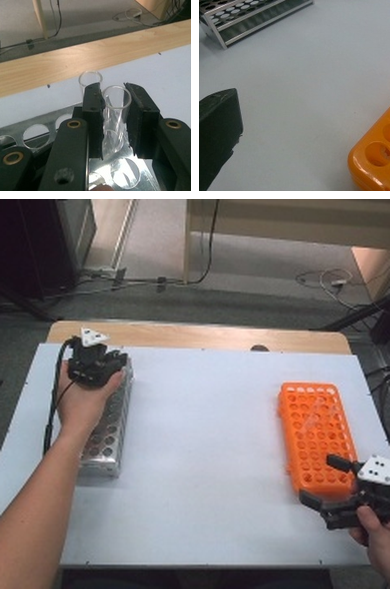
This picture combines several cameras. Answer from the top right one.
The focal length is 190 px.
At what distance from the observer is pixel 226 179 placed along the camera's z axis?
0.202m

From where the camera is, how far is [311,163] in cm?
18.9

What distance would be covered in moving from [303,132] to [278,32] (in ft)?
0.830

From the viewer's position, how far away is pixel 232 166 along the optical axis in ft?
0.690

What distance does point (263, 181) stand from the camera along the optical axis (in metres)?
0.190

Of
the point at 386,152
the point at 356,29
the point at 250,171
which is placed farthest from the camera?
the point at 356,29

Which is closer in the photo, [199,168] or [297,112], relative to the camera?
[199,168]

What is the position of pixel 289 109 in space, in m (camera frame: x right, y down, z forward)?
(-0.006, 0.018, 0.246)

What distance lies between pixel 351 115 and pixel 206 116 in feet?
0.584

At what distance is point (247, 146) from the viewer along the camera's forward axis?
0.729 feet

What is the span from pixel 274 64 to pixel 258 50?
0.209 ft

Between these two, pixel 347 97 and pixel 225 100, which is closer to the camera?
pixel 225 100

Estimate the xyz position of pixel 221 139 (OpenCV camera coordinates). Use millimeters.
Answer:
(-27, 17, 75)

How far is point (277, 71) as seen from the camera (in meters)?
0.308

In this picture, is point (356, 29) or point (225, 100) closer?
point (225, 100)

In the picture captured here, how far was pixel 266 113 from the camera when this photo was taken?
25.0cm

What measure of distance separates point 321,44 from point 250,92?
14.8 cm

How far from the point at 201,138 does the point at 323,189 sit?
138 millimetres

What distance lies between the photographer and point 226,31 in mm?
384

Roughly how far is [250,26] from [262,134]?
0.263m

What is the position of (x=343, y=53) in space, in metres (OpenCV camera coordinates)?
(0.080, -0.068, 0.302)

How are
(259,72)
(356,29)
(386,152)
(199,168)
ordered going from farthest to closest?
(356,29) > (259,72) > (386,152) > (199,168)

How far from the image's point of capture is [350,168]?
0.132 metres
